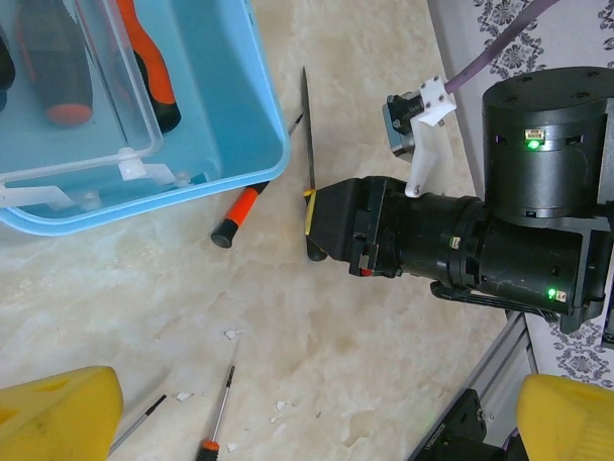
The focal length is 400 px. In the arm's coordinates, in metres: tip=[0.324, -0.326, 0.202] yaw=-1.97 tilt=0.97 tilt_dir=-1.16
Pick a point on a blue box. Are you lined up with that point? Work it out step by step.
Blue box: pixel (269, 121)
Where the gripper would land, going straight down: (89, 348)
Gap right in the picture ≈ 0.067 m
Gap up in the picture ≈ 0.136 m
Picture right, in the arm's axes = (cos(yaw), sin(yaw)) = (cos(-1.97), sin(-1.97)) = (-0.389, -0.921)
Picture up, in the arm's axes = (-sin(yaw), cos(yaw)) = (0.921, -0.389)
Move = gap right · picture right + gap up · picture up = 0.067 · (-0.389, -0.921) + 0.136 · (0.921, -0.389) = (0.099, -0.115) m
New position = tip + move = (0.324, -0.326) + (0.099, -0.115) = (0.423, -0.441) m
Length of the move = √(0.099² + (-0.115)²) = 0.152 m
Lined up (within 0.02 m)? 0.152 ≥ 0.02, so no
